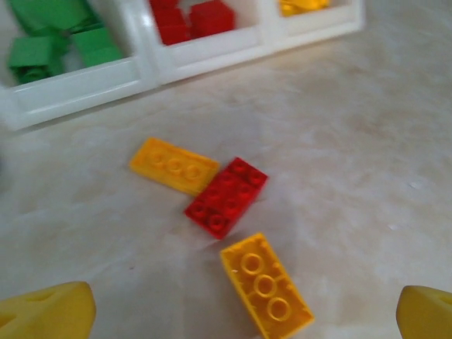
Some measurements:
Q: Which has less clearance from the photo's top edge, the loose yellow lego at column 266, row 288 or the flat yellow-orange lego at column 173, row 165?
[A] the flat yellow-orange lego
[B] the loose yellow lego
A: A
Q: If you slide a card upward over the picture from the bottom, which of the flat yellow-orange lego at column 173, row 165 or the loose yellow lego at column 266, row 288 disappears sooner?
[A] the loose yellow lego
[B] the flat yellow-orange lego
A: A
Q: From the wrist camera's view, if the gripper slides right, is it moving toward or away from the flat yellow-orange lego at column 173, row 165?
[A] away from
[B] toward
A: A
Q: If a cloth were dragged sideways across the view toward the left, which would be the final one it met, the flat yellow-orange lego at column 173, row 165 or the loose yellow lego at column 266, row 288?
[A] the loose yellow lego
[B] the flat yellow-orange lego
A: B
